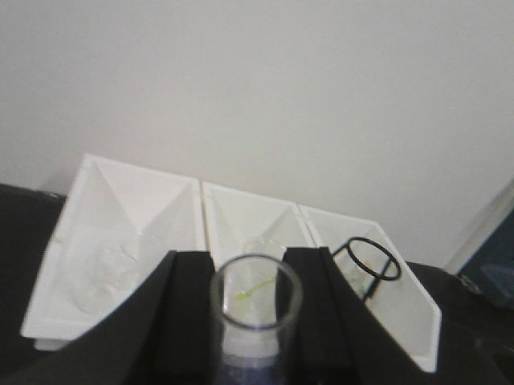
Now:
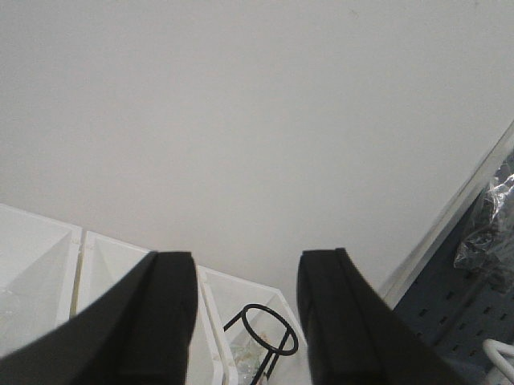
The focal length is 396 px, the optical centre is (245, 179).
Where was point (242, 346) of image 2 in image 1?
[347, 272]
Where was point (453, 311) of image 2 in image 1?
out of view
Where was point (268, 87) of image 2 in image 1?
[359, 23]
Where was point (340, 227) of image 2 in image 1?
[436, 157]
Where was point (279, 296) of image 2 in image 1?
[377, 227]
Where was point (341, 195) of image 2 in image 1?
[438, 125]
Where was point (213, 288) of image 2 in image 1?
[314, 223]
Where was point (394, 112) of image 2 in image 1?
[498, 31]
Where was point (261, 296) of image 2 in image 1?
[360, 228]
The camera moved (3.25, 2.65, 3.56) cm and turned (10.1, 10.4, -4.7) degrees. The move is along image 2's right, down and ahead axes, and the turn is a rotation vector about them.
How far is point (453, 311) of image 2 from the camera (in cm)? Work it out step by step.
Same point in image 1: out of view, so can't triangulate
Depth by eye: about 84.7 cm
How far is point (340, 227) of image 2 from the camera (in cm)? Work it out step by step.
Same point in image 1: (436, 157)
Lens distortion: small
With the camera's turn undone = (436, 157) rotated by (-10.1, -10.4, 4.7) degrees = (353, 238)
Parallax in x = 353 - 340 = 13 px
Pixels from centre = 353 - 245 = 108 px
Depth = (focal length * move right - pixels from centre * move ahead) / parallax = (396 * 3.25 - 108 * 3.56) / 13 = (1287 - 384.48) / 13 = 902.52 / 13 = 69.4 cm
